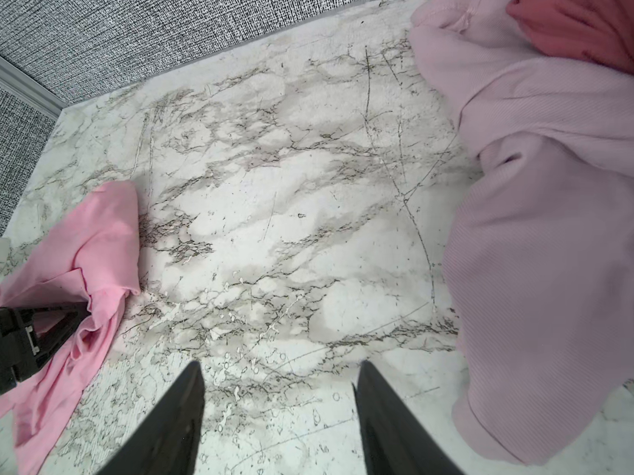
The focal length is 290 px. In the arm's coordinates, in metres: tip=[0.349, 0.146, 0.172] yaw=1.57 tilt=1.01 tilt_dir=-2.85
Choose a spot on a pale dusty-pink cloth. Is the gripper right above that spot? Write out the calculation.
Pale dusty-pink cloth: pixel (571, 265)
Where the gripper would land: (365, 375)
Error right in the picture: about 0.130 m
Error up in the picture: about 0.051 m
Picture right, in the arm's axes = (cos(yaw), sin(yaw)) = (cos(1.57), sin(1.57)) = (0.001, 1.000)
Picture up, in the arm's axes = (-sin(yaw), cos(yaw)) = (-1.000, 0.001)
Move = error right * picture right + error up * picture up = 0.130 * (0.001, 1.000) + 0.051 * (-1.000, 0.001) = (-0.051, 0.130) m
New position = tip + move = (0.349, 0.146) + (-0.051, 0.130) = (0.298, 0.276) m
Length of the move = sqrt((-0.051)^2 + 0.130^2) = 0.140 m
Lined up (within 0.02 m)? 0.140 >= 0.02, so no
